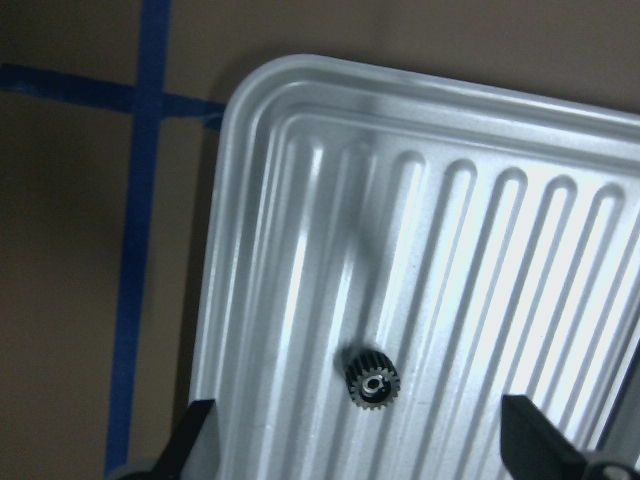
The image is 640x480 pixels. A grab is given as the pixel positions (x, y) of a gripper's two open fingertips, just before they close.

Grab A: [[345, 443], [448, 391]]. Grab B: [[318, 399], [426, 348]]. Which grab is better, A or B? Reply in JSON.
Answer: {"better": "B", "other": "misses"}

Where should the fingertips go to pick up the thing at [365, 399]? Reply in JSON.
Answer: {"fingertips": [[319, 385], [421, 363]]}

